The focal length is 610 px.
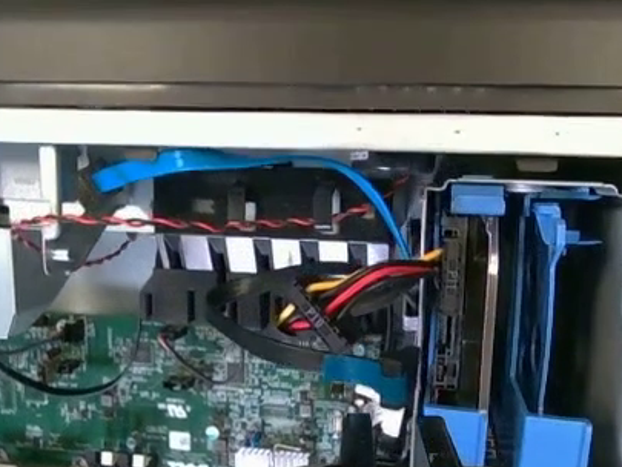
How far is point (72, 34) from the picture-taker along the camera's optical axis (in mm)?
195

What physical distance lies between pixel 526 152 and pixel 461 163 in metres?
0.028

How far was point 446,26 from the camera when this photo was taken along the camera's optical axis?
0.563ft

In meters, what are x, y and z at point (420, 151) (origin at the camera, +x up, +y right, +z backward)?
(0.024, 0.032, -0.177)

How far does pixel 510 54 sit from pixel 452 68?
0.054 feet

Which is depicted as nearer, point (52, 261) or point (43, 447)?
point (52, 261)

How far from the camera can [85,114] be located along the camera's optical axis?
0.198 m

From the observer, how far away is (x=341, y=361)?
16.7cm

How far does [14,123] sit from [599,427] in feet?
0.735

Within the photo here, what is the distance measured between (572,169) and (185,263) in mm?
169

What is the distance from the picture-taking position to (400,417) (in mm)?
278

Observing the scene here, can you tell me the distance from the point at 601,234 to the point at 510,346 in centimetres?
5.4

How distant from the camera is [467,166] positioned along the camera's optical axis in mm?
196

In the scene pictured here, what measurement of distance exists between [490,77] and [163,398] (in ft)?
0.940

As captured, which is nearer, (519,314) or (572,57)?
(572,57)

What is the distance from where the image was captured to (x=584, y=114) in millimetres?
168

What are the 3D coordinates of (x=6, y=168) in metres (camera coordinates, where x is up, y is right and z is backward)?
(0.029, -0.139, -0.285)

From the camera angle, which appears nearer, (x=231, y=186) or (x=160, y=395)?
(x=231, y=186)

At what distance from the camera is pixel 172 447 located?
37.3cm

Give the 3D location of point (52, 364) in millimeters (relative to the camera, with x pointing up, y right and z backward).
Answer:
(-82, -160, -381)

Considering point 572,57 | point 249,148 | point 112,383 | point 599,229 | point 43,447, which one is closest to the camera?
point 572,57

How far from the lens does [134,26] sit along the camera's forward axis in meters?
0.191

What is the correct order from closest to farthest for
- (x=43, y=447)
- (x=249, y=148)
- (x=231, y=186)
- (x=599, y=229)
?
(x=249, y=148), (x=599, y=229), (x=231, y=186), (x=43, y=447)
